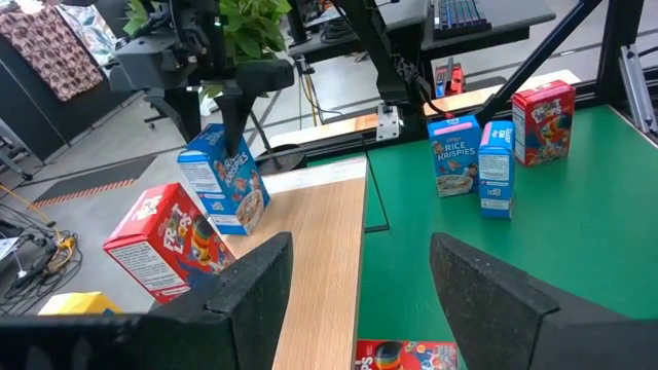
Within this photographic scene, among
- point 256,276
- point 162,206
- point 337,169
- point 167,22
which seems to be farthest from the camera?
point 337,169

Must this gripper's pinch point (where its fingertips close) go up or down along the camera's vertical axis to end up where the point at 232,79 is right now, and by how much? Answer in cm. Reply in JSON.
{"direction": "up", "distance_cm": 12.9}

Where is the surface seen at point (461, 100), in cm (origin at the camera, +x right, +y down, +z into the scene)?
(30.6, -20.9, 78.6)

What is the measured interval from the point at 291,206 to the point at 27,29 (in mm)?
5409

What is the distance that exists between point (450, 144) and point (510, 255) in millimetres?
177

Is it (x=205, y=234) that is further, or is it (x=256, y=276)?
(x=205, y=234)

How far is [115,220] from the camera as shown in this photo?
257.8cm

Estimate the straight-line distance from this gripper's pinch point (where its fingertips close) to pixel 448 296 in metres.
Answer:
0.030

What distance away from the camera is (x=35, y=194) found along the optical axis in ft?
11.737

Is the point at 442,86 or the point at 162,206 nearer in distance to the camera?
the point at 162,206

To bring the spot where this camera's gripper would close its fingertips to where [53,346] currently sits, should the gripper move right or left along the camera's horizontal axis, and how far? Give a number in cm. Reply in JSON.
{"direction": "left", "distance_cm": 4.1}

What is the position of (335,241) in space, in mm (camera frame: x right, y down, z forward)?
(4, 56, 357)

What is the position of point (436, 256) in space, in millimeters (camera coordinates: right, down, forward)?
(32, 21, 101)

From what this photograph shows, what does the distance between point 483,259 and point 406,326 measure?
0.367 metres

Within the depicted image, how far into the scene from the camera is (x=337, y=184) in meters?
0.435

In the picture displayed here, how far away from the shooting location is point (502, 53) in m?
2.630

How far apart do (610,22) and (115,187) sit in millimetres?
3539

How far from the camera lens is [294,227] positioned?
1.298 feet

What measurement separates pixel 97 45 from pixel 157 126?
1589 mm

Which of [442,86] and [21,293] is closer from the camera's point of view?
[442,86]

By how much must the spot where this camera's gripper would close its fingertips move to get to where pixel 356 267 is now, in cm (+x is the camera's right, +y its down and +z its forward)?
(1.3, 5.7, 21.0)

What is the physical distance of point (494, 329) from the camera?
72 millimetres

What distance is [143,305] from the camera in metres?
1.753

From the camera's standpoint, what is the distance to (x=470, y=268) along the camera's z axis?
0.263 ft

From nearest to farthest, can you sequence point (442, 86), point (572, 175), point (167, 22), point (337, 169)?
point (167, 22)
point (337, 169)
point (572, 175)
point (442, 86)

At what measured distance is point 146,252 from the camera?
26.3 centimetres

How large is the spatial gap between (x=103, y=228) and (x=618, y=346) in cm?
308.1
